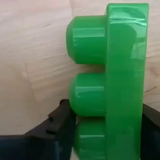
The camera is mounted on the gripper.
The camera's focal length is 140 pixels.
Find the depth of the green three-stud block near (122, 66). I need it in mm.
68 millimeters
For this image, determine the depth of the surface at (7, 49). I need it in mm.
101 millimeters
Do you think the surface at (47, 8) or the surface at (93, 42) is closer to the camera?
The surface at (93, 42)
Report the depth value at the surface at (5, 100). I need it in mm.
110 millimeters
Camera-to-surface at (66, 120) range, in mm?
72 millimeters
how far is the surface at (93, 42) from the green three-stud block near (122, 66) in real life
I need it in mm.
18 millimeters
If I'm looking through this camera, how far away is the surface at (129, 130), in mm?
73 millimeters
